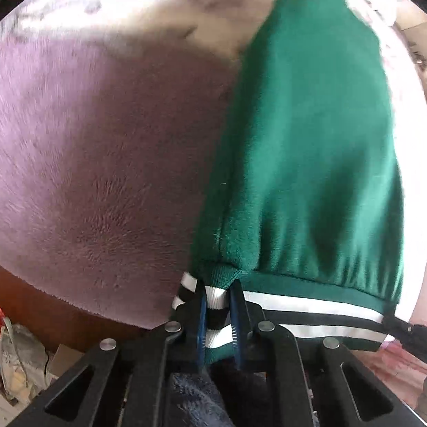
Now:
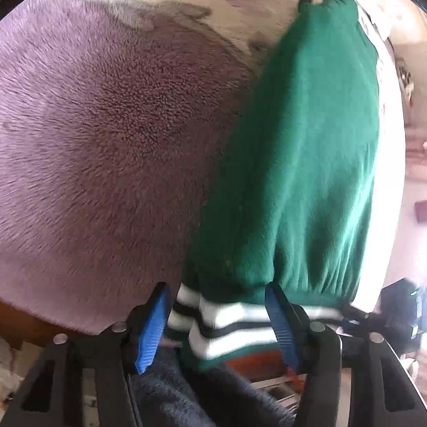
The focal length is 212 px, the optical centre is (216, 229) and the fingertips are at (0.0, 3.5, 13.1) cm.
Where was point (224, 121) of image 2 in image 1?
[217, 123]
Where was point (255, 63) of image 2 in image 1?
[240, 66]
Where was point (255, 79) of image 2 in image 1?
[237, 78]
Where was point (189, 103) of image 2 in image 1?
[182, 111]
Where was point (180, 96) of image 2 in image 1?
[173, 107]
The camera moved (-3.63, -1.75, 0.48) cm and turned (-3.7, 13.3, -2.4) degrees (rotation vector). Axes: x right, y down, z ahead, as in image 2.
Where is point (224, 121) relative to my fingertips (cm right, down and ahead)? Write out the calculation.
Match in image 1: (217, 123)
Lens distortion: noticeable, but triangulation still works here
Corrected for the turn = (217, 123) rotated by (3.7, -13.3, 2.4) degrees = (171, 101)
Parallax in x = 171 − 224 = -53 px
Pixels from centre = 171 − 216 = -45 px
Depth = (focal length × move right − pixels from centre × move ahead) ÷ parallax = (212 × (-3.63) − (-45) × 0.48) ÷ (-53) = (-769.56 − (-21.6)) ÷ (-53) = -747.96 ÷ (-53) = 14.1 cm
Right of the camera ≈ 0.6 cm
Down from the camera ≈ -8.0 cm
Offset = (right, down, depth) − fingertips = (0.6, -8.0, 14.1) − (0.0, 3.5, 13.1) = (0.6, -11.5, 1.0) cm
Would closing now pinch that exact spot? no
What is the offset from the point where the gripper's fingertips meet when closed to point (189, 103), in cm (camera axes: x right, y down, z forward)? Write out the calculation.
Match in image 1: (182, 111)
Lens distortion: noticeable, but triangulation still works here
Corrected for the turn = (182, 111) rotated by (3.7, -13.3, 2.4) degrees = (132, 81)
Parallax in x = 132 − 189 = -57 px
Pixels from centre = 132 − 216 = -84 px
Depth = (focal length × move right − pixels from centre × move ahead) ÷ parallax = (212 × (-3.63) − (-84) × 0.48) ÷ (-57) = (-769.56 − (-40.32)) ÷ (-57) = -729.24 ÷ (-57) = 12.8 cm
Right of the camera ≈ -1.9 cm
Down from the camera ≈ -8.8 cm
Offset = (right, down, depth) − fingertips = (-1.9, -8.8, 12.8) − (0.0, 3.5, 13.1) = (-1.9, -12.3, -0.3) cm
Would closing now pinch that exact spot? no
